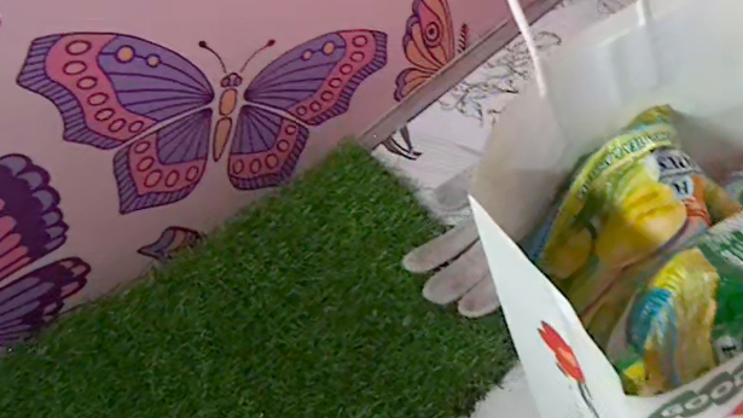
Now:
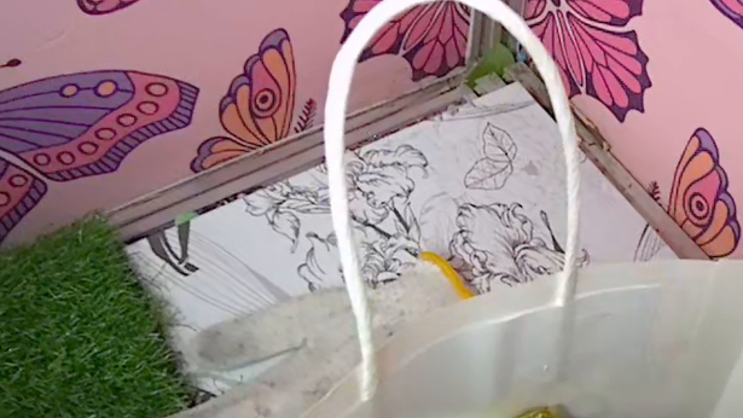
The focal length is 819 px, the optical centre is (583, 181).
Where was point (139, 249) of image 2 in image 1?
[380, 151]
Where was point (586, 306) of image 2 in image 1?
[661, 22]
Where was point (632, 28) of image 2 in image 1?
out of view
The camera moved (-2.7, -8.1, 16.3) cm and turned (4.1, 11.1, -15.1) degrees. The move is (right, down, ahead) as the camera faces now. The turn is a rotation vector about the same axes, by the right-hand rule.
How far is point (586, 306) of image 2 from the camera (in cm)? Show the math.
Match in image 1: (661, 22)
Lens distortion: small, but non-square pixels can throw off triangulation
Estimated depth ≈ 25.4 cm
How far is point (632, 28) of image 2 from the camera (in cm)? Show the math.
Match in image 1: out of view, so can't triangulate
Estimated depth ≈ 60.5 cm
